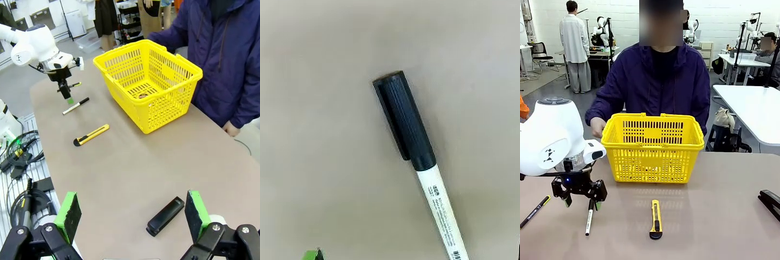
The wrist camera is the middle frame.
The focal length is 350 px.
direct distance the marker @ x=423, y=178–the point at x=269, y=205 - 3.6 inches.
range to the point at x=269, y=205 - 7.6 inches.
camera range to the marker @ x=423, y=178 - 7.1 inches.
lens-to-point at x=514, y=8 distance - 6.4 inches.
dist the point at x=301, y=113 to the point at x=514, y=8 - 4.8 inches.
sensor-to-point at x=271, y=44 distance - 6.7 inches.
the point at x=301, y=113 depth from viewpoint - 7.0 inches.
